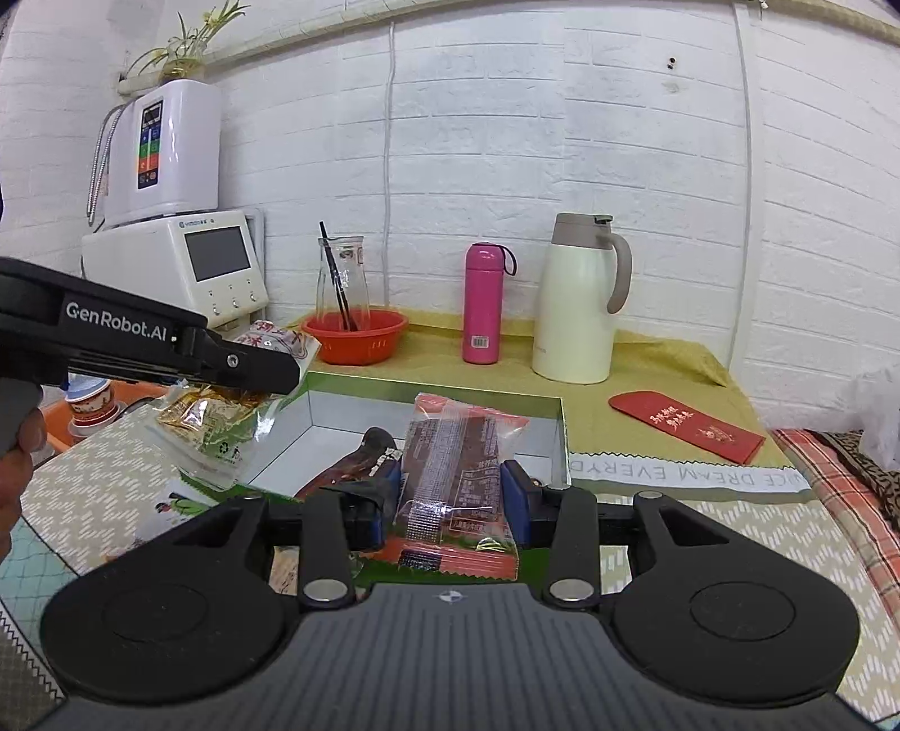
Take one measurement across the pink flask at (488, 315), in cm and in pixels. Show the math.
Real size ~ 19.8 cm
Opposite edges: (486, 364), (492, 244)
Apparent size = sqrt((492 - 486)**2 + (364 - 244)**2) = 120 px
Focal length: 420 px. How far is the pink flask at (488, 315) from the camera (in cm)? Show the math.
Depth = focal length * real size / apparent size = 420 * 19.8 / 120 = 69.3 cm
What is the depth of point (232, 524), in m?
0.075
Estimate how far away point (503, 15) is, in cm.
56.5
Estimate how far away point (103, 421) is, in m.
0.594
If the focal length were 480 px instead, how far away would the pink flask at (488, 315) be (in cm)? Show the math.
Depth = focal length * real size / apparent size = 480 * 19.8 / 120 = 79.2 cm
